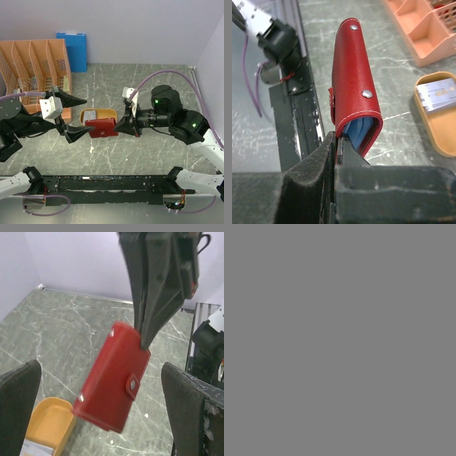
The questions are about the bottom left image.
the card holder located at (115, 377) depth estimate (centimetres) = 21.3
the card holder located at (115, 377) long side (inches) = 4.1
